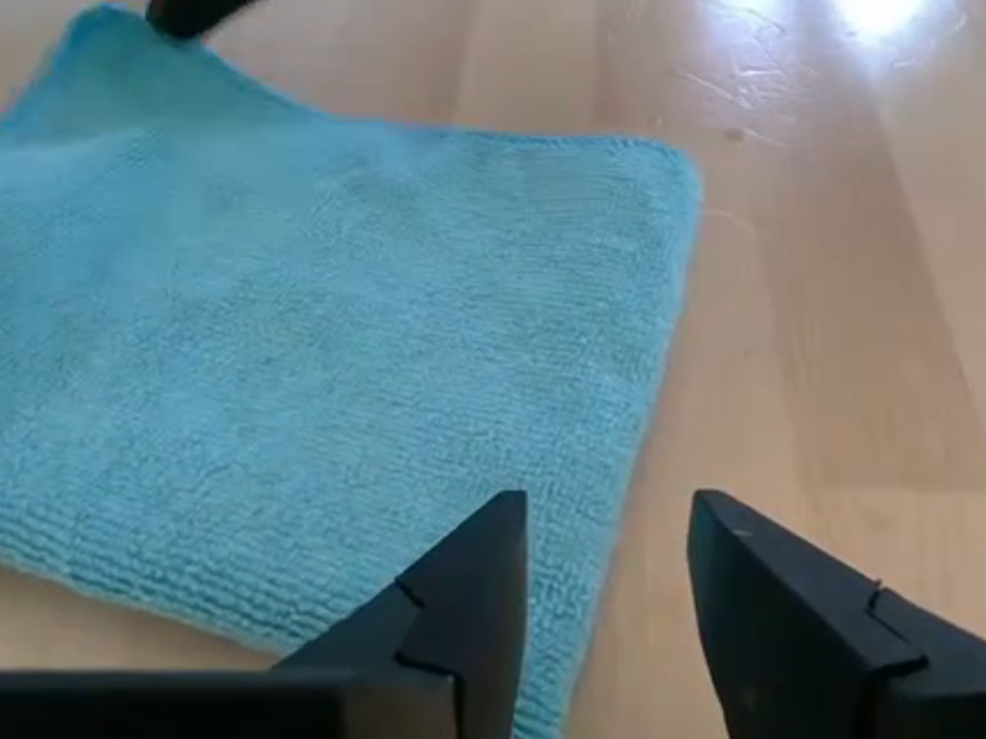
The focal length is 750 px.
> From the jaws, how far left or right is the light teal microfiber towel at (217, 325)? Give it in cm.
Left by 9.4 centimetres
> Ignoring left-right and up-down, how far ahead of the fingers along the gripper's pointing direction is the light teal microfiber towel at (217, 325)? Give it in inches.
3.6 inches
